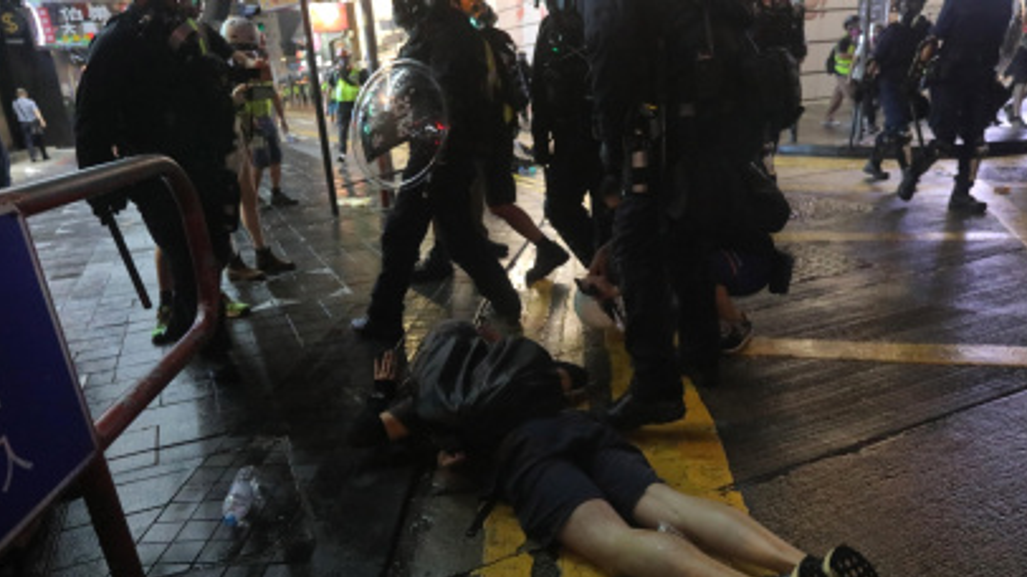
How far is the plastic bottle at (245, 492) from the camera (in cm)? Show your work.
Endpoints: (254, 467), (228, 525)
Physical size ≈ 23.0 cm
Size in the image = √((254 − 228)² + (525 − 467)²) = 64 px
Focal length ≈ 720 px
Depth = focal length × physical size / size in the image = 720 × 23.0 / 64 = 258.8 cm
